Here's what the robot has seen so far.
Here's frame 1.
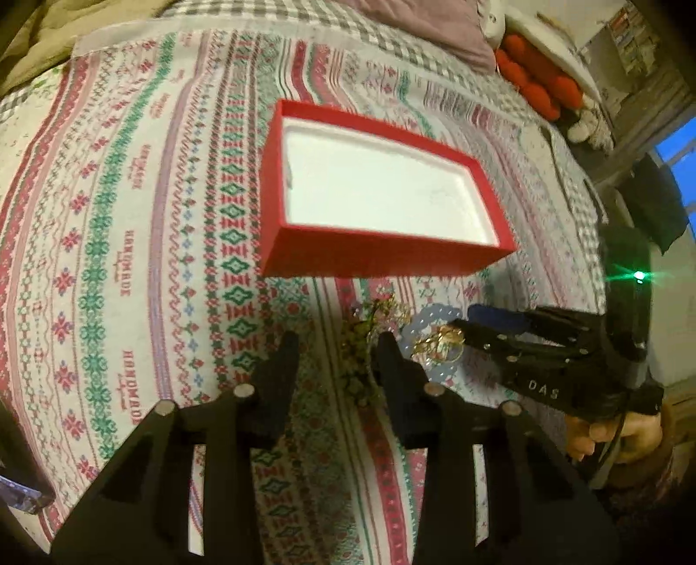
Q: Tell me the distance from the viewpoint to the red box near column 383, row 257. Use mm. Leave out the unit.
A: 149
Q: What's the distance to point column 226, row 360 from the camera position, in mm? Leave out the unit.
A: 127
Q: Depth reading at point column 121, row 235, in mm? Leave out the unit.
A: 121
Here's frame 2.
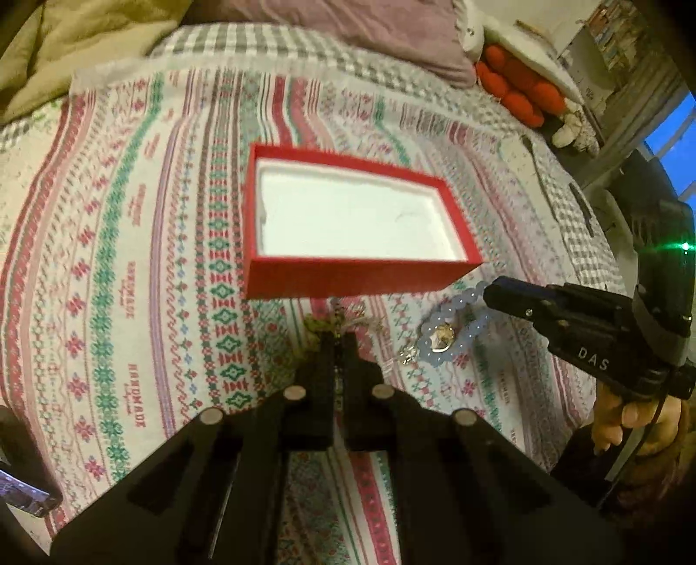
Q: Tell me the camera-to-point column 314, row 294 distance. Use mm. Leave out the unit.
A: 186
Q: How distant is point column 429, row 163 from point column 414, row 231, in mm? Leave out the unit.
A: 172
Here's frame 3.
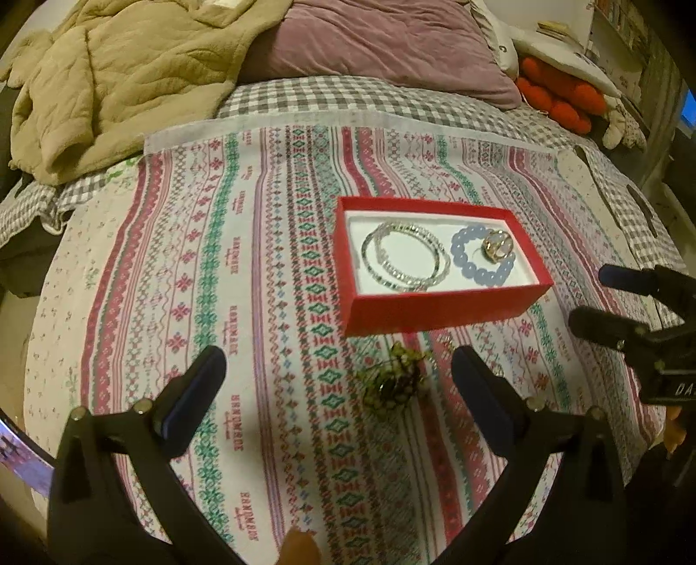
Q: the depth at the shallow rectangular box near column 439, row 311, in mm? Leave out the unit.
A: 176
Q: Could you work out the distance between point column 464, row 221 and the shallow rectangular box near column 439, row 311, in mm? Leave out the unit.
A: 100
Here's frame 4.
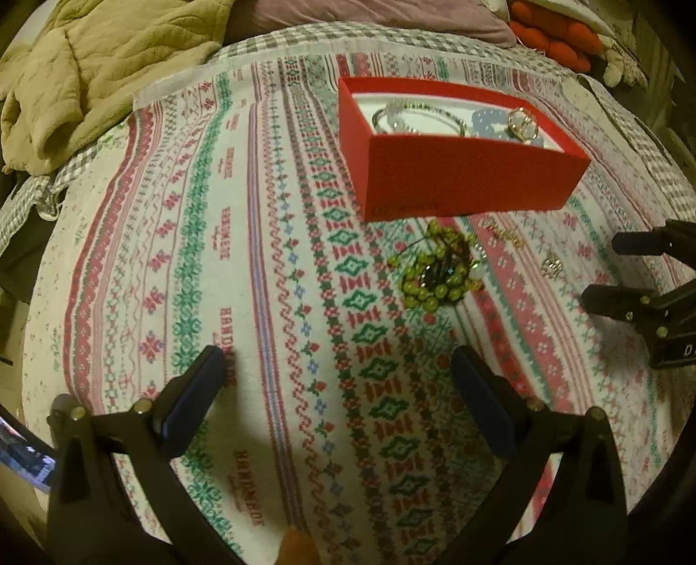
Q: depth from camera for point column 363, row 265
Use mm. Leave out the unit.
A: 137
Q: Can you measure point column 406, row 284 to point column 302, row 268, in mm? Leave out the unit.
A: 53
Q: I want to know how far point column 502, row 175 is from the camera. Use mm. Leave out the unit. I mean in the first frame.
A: 324
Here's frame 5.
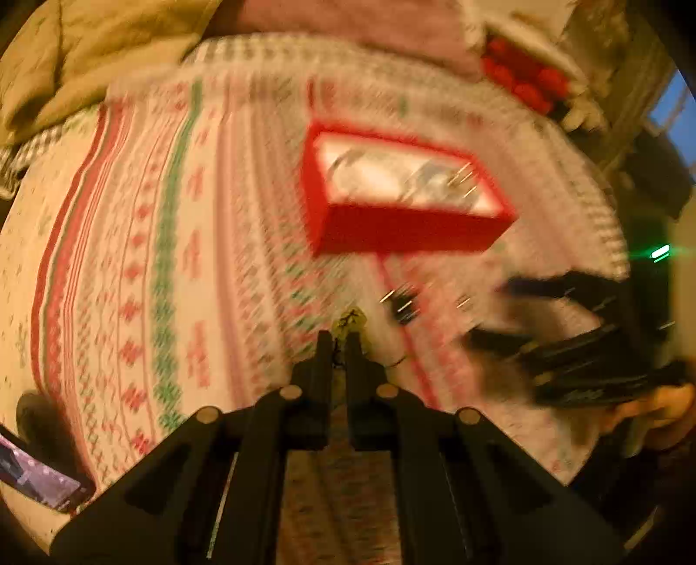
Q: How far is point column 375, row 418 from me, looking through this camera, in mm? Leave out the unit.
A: 72
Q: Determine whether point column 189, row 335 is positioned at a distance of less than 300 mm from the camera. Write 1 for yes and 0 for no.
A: 1
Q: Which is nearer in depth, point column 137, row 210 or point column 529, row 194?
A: point column 137, row 210
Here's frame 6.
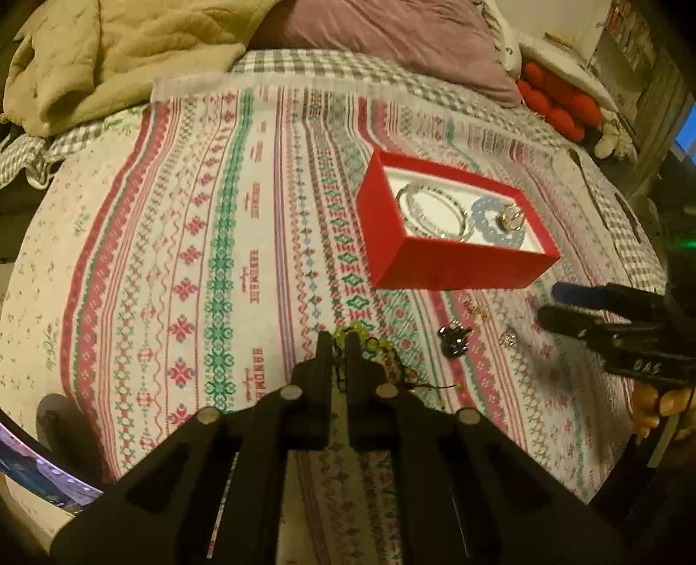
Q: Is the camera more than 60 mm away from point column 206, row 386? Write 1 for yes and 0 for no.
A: 1
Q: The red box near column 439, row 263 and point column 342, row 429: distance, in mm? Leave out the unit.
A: 122
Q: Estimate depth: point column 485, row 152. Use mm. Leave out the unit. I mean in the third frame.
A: 373
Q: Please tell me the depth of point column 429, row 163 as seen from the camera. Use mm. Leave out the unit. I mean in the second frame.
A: 325
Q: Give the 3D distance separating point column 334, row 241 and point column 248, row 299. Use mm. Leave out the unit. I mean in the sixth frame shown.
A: 77
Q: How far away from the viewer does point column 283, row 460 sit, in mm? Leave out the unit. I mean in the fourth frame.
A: 91
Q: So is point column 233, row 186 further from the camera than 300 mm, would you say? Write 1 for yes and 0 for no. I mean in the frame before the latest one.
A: 0
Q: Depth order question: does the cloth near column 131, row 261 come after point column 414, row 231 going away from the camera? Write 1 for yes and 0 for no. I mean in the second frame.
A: 0
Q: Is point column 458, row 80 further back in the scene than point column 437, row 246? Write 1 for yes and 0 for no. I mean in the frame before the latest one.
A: 1
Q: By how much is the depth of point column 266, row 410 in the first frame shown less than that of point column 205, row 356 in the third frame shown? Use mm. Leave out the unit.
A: 24
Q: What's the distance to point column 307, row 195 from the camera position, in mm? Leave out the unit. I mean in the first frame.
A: 138
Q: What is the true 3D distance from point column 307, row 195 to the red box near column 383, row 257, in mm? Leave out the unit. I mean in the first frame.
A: 54
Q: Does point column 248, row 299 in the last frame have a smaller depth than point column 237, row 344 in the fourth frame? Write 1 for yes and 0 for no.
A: 0
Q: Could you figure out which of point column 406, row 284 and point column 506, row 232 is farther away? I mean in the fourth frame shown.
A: point column 506, row 232
